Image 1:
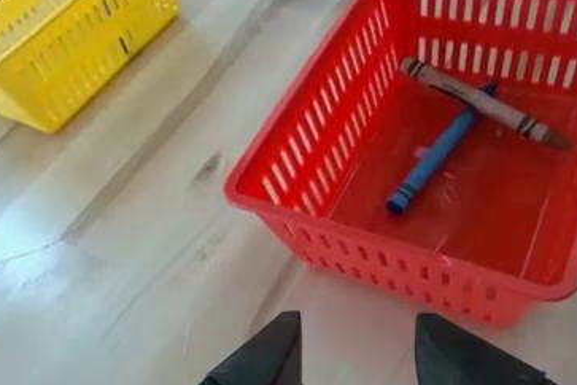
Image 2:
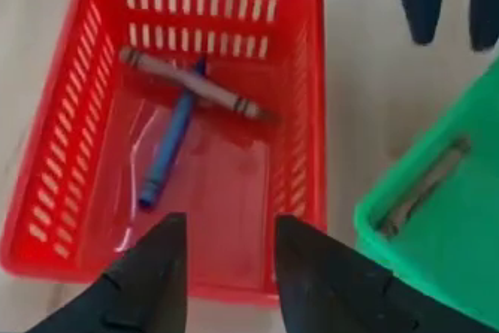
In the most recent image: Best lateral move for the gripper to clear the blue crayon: right.
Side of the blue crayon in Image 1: right.
